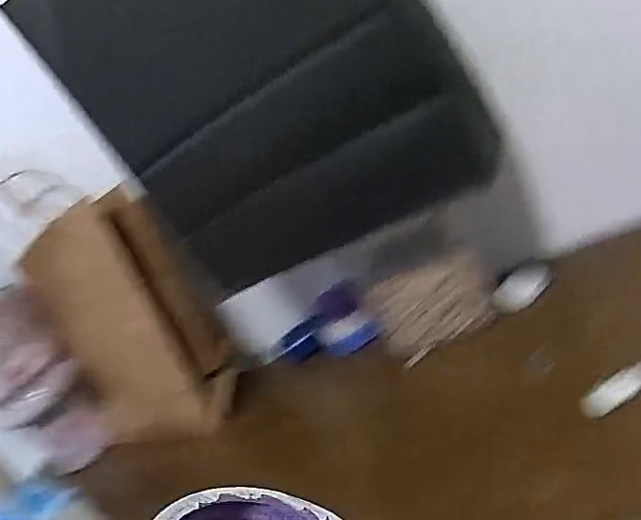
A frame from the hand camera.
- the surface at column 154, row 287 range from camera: 55 centimetres
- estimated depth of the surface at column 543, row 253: 52 centimetres
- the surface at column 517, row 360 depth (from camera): 41 centimetres
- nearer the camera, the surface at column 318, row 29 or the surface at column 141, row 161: the surface at column 318, row 29
